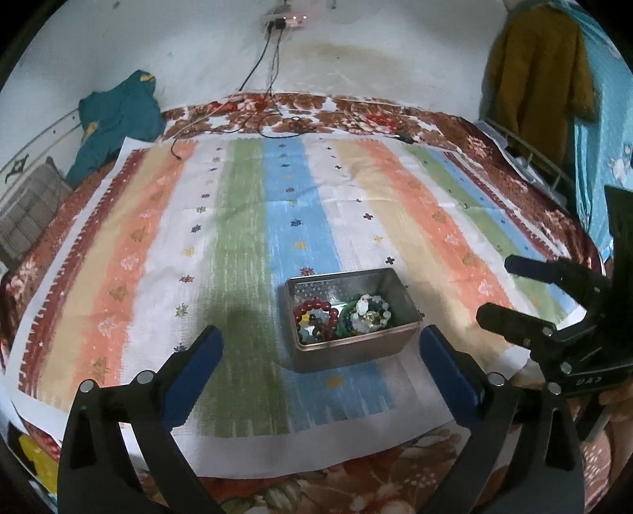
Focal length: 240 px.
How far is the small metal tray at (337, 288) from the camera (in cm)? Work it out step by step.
True size ~ 11.1 cm
Edges: (346, 272), (358, 362)
Size in pixels = sqrt((358 - 346)**2 + (362 - 272)**2) = 91 px
Distance from the camera = focal length * true size / size in pixels = 240 * 11.1 / 91 = 29.3 cm
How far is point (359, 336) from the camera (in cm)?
23.1
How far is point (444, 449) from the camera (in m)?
0.176
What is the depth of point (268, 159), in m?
0.607
